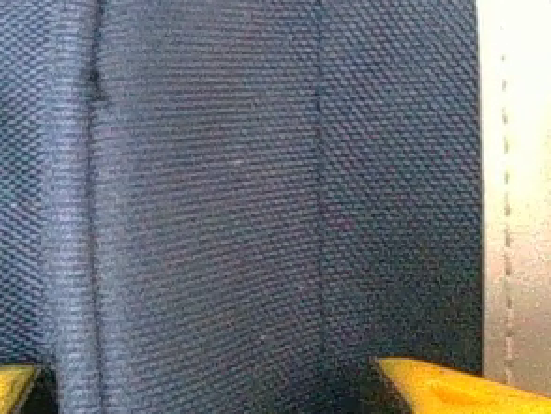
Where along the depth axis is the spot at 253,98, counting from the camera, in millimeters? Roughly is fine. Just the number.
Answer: 87
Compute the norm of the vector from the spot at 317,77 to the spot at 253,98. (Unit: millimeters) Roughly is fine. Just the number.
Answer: 10
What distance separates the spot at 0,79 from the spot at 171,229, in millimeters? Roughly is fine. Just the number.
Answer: 31
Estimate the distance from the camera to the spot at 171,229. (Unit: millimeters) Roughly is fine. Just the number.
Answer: 79
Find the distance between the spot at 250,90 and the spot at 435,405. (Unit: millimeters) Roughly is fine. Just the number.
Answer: 40
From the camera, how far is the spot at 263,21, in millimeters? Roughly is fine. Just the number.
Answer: 87
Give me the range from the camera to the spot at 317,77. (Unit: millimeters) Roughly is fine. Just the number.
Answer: 92
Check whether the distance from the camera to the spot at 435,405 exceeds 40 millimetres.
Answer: Yes.
